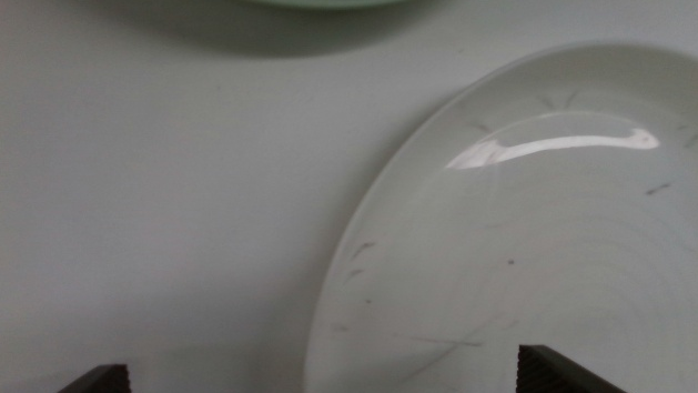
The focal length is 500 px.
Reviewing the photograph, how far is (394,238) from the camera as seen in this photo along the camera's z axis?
14.1cm

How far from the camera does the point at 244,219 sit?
0.432 feet

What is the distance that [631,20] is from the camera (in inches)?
6.20

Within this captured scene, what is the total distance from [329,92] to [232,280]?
5.6 centimetres

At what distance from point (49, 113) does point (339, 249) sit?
3.17 inches

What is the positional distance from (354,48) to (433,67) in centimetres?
2.3

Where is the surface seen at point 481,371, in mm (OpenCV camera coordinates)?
(39, 51, 149)

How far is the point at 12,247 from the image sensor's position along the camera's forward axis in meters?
0.123

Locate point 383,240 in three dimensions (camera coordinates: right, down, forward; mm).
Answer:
(10, 12, 141)

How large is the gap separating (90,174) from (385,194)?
0.251 ft

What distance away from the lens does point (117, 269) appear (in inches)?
5.01

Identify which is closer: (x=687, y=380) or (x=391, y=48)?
(x=391, y=48)

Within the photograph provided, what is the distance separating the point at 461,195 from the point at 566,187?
0.109ft

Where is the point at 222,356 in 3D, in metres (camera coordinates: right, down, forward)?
(-0.033, 0.042, 0.132)

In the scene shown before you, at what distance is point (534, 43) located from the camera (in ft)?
0.491

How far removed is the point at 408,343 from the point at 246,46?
0.093 meters

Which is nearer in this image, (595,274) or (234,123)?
(234,123)

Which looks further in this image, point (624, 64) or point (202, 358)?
point (624, 64)

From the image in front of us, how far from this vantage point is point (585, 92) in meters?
0.151

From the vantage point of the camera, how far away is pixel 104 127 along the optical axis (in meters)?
0.127

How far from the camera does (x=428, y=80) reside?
0.143m
